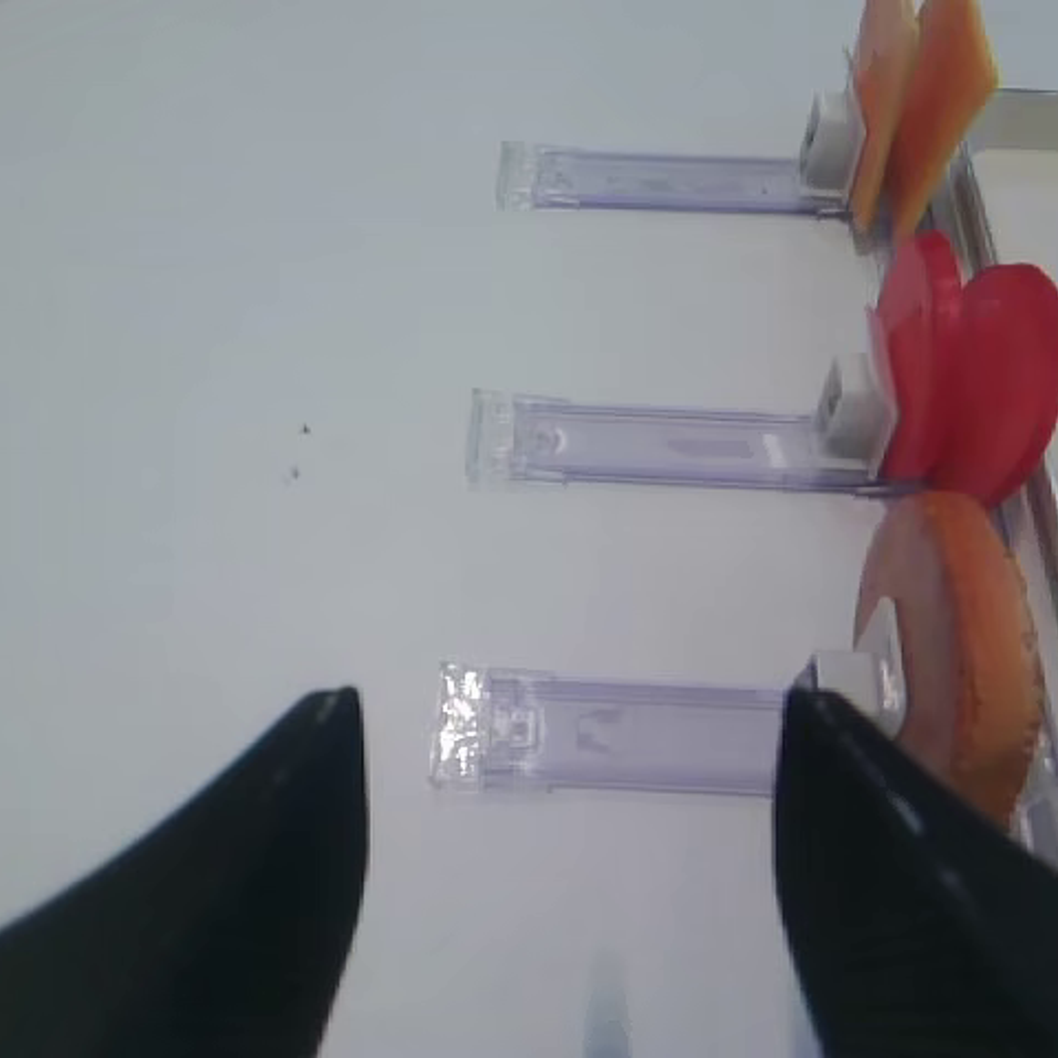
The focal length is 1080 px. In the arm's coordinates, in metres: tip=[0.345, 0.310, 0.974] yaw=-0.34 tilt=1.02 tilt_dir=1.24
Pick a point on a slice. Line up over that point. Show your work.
Slice: at (937, 560)
Going straight down, the gripper lands at: (585, 1050)
Offset right in the picture ~ 0.087 m
Offset up in the picture ~ 0.089 m
Picture right, in the arm's axes = (cos(yaw), sin(yaw)) = (cos(-0.34), sin(-0.34)) = (0.943, -0.333)
Picture up, in the arm's axes = (-sin(yaw), cos(yaw)) = (0.333, 0.943)
Move = offset right * picture right + offset up * picture up = 0.087 * (0.943, -0.333) + 0.089 * (0.333, 0.943) = (0.112, 0.055) m
New position = tip + move = (0.345, 0.310) + (0.112, 0.055) = (0.457, 0.365) m
Length of the move = sqrt(0.112**2 + 0.055**2) = 0.125 m
Lined up to begin with (within 0.02 m)? 0.125 >= 0.02, so no
